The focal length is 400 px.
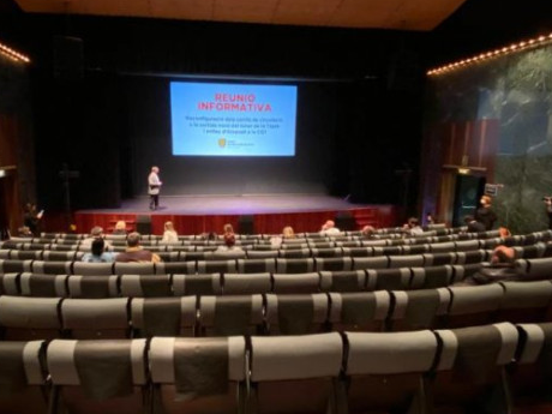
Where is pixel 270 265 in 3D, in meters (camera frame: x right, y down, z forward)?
(-0.06, 0.59, 4.04)

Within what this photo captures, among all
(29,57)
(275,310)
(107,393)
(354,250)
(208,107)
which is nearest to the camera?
(107,393)

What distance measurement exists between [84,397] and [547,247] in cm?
494

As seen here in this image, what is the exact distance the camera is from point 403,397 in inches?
83.4

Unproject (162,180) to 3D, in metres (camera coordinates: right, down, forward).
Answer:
(-3.47, -0.80, 11.99)

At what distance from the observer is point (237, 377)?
1.86 meters

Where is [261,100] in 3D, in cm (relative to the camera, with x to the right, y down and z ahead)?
(-46, -305, 1147)

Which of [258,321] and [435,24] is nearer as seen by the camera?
[258,321]

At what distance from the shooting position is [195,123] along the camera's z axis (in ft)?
36.3

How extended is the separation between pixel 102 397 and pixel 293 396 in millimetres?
906

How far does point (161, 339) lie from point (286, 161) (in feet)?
37.0

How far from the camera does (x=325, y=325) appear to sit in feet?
9.11

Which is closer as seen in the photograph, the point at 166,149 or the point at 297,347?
the point at 297,347

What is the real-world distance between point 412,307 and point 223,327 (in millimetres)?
1258

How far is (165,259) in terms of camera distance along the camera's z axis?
15.1ft

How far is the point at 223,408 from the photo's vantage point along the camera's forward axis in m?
2.01

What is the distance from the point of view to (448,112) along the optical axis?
34.9ft

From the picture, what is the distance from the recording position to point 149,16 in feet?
29.5

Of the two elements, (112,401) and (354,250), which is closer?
(112,401)

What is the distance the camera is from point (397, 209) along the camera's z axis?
1190cm

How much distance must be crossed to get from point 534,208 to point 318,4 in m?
6.00

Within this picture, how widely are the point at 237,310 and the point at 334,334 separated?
2.73 ft

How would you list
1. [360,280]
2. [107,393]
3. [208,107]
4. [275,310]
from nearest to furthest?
[107,393] → [275,310] → [360,280] → [208,107]
